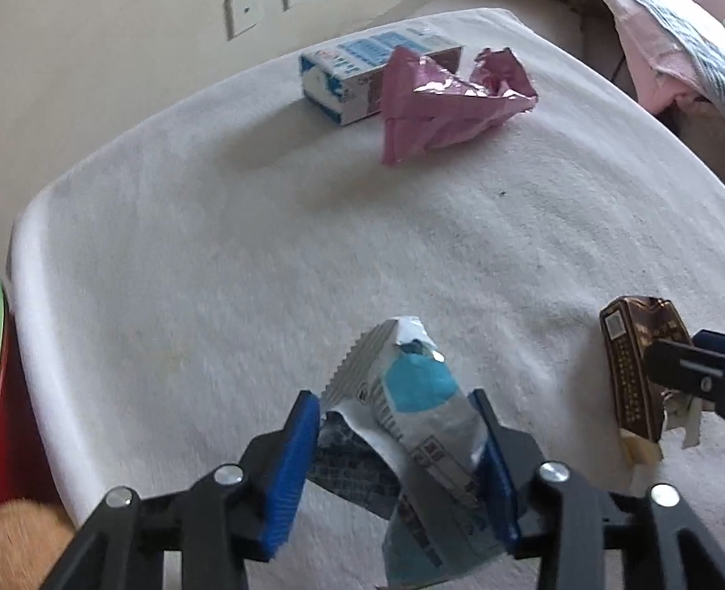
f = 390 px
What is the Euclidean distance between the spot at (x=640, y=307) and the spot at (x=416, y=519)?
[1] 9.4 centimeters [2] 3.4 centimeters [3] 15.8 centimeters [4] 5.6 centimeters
3

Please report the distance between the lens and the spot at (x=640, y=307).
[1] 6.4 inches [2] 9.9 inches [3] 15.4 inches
1

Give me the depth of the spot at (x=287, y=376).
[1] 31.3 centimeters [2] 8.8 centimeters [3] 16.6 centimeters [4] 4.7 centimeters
3

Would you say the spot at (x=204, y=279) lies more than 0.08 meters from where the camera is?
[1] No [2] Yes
2

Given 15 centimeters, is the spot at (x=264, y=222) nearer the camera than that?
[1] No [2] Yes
1

